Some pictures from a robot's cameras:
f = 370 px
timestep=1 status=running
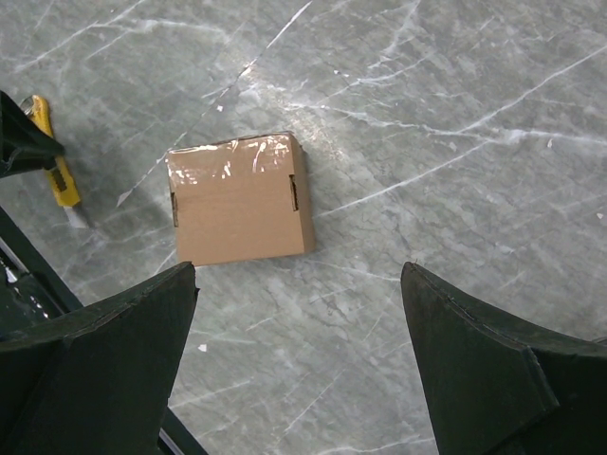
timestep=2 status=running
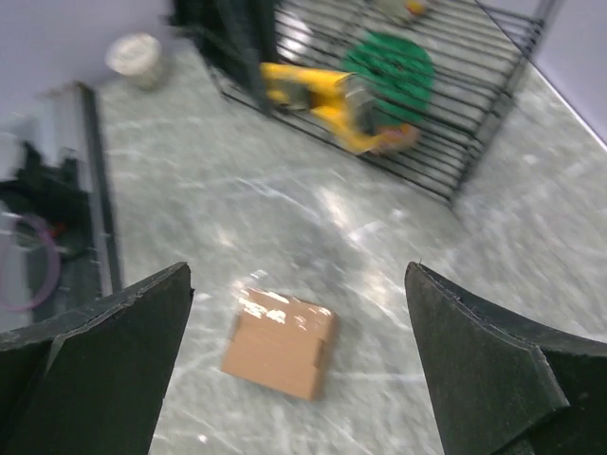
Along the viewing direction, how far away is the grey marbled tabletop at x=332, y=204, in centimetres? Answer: 54.6 cm
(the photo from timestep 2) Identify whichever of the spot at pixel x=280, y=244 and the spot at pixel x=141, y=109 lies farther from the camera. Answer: the spot at pixel x=141, y=109
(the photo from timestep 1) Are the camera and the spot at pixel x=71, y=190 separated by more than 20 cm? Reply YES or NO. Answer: YES
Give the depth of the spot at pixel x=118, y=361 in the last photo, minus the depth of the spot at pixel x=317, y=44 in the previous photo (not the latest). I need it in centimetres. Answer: -27.0 cm
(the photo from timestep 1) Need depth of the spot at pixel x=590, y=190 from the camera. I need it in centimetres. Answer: 32.8 cm
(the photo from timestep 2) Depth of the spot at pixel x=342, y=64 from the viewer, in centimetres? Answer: 47.4 cm
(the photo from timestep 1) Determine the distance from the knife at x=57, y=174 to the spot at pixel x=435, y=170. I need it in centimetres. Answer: 39.3 cm
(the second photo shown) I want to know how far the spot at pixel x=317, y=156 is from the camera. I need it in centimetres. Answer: 58.2 cm
